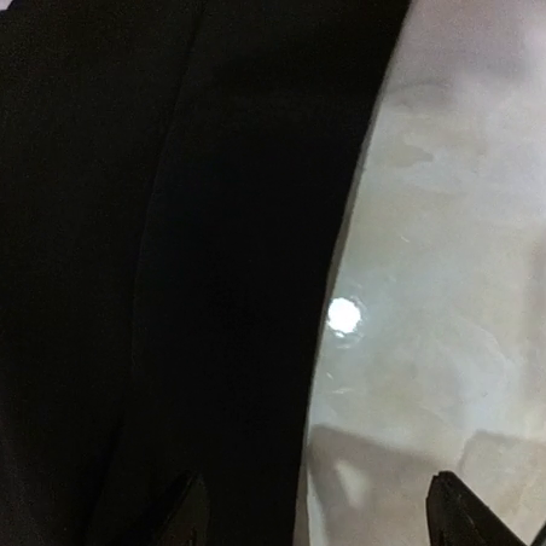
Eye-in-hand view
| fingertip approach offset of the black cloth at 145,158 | 10.9 centimeters |
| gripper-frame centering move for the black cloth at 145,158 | left by 7.5 centimeters, then up by 6.7 centimeters |
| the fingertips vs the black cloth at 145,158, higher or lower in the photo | lower |
